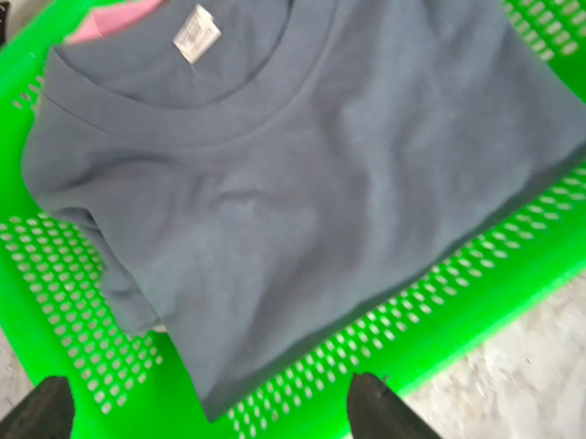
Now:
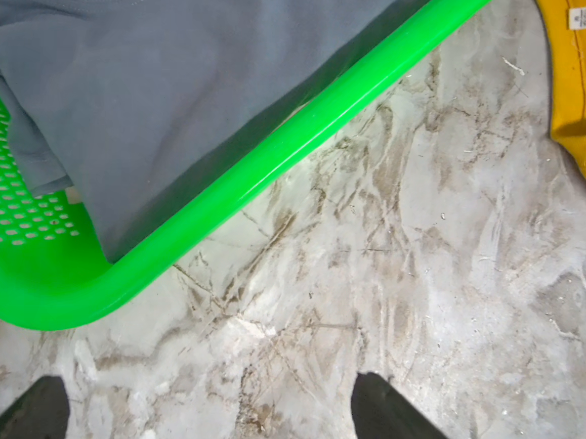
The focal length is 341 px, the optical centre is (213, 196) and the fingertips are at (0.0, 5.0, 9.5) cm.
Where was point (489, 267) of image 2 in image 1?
[575, 414]
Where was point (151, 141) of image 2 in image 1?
[248, 302]
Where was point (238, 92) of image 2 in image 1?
[347, 279]
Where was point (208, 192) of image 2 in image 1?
[327, 400]
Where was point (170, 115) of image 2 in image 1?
[267, 277]
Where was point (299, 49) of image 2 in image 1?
[411, 238]
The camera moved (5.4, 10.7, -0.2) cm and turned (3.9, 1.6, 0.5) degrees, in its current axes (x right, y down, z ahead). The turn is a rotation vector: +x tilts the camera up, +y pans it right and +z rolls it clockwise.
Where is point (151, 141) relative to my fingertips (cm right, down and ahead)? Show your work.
In image 1: (248, 302)
Lens distortion: small
With the camera's turn undone = (248, 302) rotated by (-3.9, -1.6, -0.5) degrees = (240, 327)
Shift in y = 327 - 141 = 186 px
Pixels from centre = 327 - 196 = 131 px
Depth = (focal length * move down - pixels from centre * move ahead) / shift = (341 * 10.7 - 131 * (-0.2)) / 186 = (3648.7 - (-26.2)) / 186 = 3674.9 / 186 = 19.8 cm
Right of the camera ~ -3.6 cm
Down from the camera ~ -3.0 cm
Offset = (right, down, depth) - fingertips = (-3.6, -3.0, 19.8) - (0.0, 5.0, 9.5) = (-3.6, -8.0, 10.3) cm
Is that point where the fingertips would close? no
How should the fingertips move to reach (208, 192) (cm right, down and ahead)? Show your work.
In image 1: (327, 400)
Lens distortion: small
With the camera's turn undone = (327, 400) rotated by (-3.9, -1.6, -0.5) degrees = (323, 430)
Shift in y = 430 - 192 = 238 px
Pixels from centre = 430 - 196 = 234 px
Depth = (focal length * move down - pixels from centre * move ahead) / shift = (341 * 10.7 - 234 * (-0.2)) / 238 = (3648.7 - (-46.8)) / 238 = 3695.5 / 238 = 15.5 cm
Right of the camera = (x - centre x) * depth / focal length = (208 - 213) * 15.5 / 341 = -0.2 cm
Down from the camera = (y - centre y) * depth / focal length = (192 - 196) * 15.5 / 341 = -0.2 cm
Offset = (right, down, depth) - fingertips = (-0.2, -0.2, 15.5) - (0.0, 5.0, 9.5) = (-0.2, -5.2, 6.0) cm
Is that point where the fingertips would close? no
